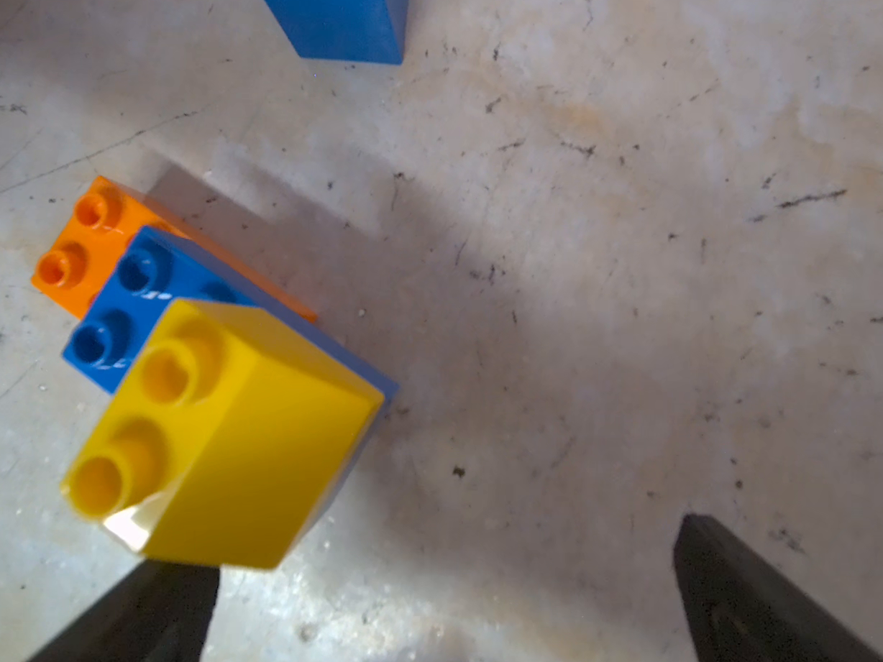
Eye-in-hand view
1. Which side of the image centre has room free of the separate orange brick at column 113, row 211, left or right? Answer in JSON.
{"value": "right"}
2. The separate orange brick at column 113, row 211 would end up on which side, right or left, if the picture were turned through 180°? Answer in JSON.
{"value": "right"}
